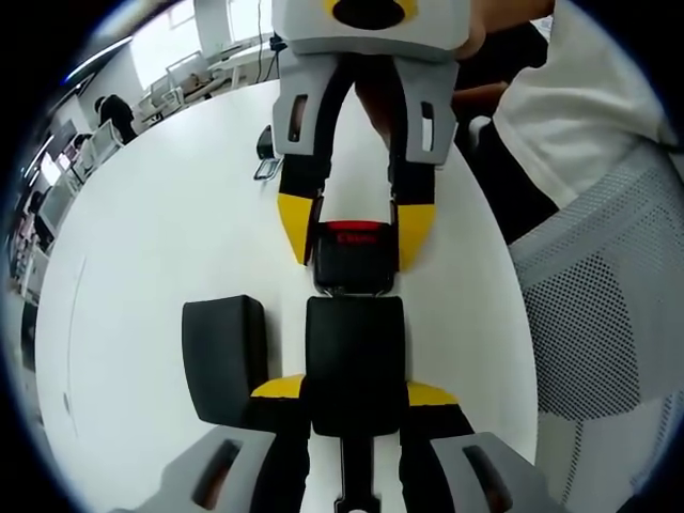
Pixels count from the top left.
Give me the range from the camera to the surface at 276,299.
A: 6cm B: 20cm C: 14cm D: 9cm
C

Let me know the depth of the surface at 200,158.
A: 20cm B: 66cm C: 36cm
A

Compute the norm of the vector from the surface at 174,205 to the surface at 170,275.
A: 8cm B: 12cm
A

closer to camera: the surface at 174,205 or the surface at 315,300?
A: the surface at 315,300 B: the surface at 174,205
A

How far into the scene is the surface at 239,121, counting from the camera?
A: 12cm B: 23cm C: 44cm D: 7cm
B

